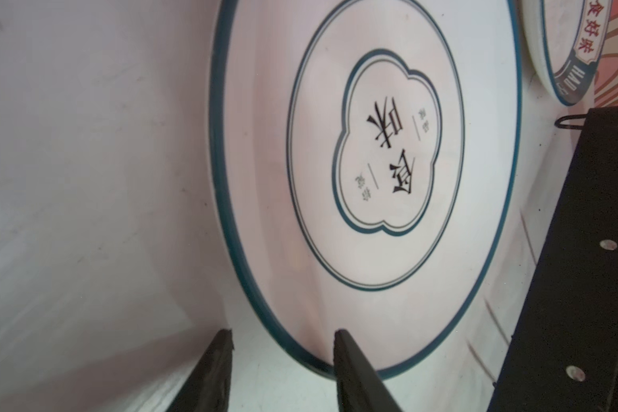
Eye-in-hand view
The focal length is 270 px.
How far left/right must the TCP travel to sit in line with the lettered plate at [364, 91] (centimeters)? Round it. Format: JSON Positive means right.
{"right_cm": 4}

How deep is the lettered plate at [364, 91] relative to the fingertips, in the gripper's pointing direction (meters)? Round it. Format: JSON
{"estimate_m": 0.06}

